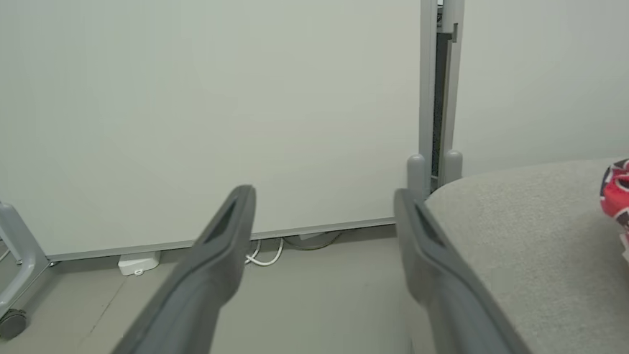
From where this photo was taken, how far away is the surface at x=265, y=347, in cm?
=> 67 centimeters
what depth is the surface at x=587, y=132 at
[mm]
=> 727 millimeters
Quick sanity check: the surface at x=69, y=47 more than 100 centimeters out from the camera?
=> no
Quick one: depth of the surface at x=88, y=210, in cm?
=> 82 centimeters
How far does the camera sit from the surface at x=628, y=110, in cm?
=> 70 centimeters
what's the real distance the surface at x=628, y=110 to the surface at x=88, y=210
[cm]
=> 122 centimeters
